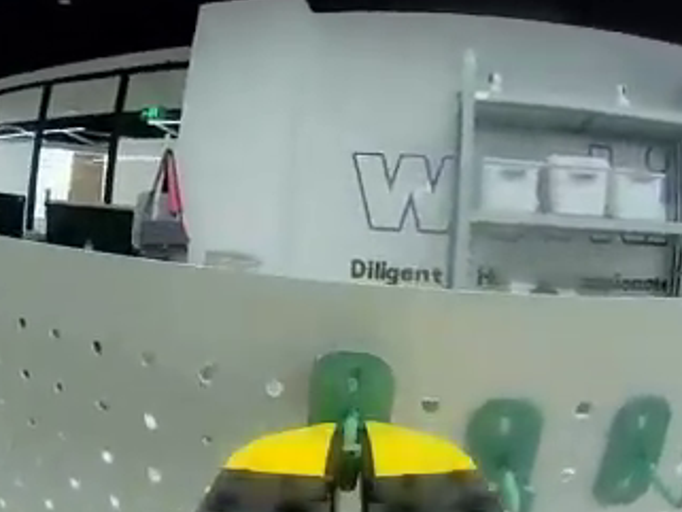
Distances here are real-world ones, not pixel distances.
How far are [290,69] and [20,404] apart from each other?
2.663 meters

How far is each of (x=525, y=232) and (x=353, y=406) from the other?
224.0 centimetres

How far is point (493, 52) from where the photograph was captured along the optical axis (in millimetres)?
2447

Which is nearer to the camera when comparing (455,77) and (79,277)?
(79,277)

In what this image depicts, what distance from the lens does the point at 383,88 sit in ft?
8.378

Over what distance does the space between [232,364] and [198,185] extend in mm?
2628

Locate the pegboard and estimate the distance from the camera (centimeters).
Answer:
(105,372), 16.1 centimeters

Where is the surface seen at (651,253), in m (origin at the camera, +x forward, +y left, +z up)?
(2.246, -1.865, -0.031)

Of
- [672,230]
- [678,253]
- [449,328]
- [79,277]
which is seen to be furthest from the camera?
[678,253]

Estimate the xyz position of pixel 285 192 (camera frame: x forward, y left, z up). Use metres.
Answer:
(2.550, 0.317, 0.364)

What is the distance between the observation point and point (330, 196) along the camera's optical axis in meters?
2.612

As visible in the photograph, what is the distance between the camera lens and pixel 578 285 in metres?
2.337

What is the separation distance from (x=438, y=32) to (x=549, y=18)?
78.5cm

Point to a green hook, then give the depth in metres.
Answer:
(351,389), 0.131 metres

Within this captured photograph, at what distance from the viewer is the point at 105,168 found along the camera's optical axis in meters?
3.511

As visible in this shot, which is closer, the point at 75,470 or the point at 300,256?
the point at 75,470

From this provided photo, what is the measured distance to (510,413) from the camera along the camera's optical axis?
0.433ft

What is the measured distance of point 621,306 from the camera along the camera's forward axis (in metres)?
0.124

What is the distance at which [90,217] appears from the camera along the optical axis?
2910mm
